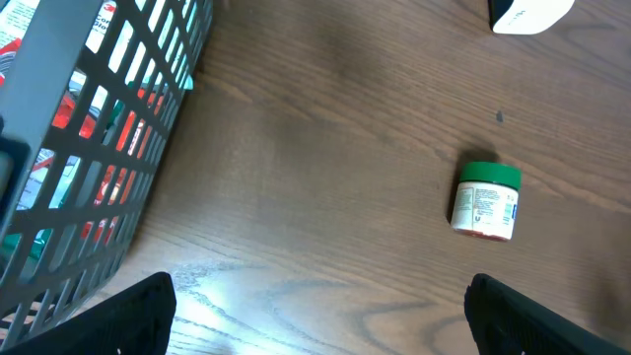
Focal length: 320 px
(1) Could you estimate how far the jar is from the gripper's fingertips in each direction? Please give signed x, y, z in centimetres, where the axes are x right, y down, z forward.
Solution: (19.2, -1.4, 26.5)
